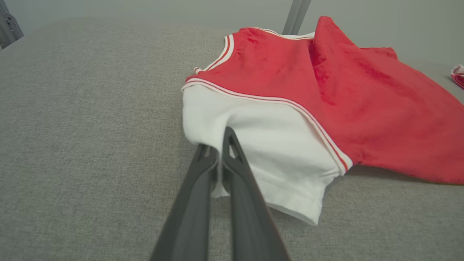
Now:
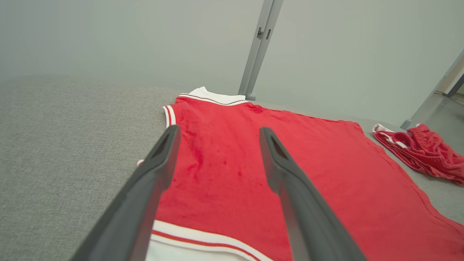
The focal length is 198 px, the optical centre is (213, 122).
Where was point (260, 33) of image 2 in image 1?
out of view
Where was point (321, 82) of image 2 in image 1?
[381, 22]
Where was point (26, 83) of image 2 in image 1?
[69, 24]
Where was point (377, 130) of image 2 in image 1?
[456, 72]
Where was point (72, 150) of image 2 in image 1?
[131, 82]
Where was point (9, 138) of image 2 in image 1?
[66, 72]
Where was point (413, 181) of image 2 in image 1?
out of view
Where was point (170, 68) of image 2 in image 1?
[206, 11]
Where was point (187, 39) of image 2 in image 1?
out of view
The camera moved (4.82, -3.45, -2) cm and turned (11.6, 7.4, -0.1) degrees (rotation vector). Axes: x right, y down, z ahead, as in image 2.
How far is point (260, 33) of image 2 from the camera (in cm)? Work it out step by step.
Same point in image 1: out of view, so can't triangulate
Depth: about 67.6 cm
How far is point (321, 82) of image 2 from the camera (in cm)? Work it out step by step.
Same point in image 1: (381, 22)
Lens distortion: too large to triangulate
Depth: about 82.3 cm
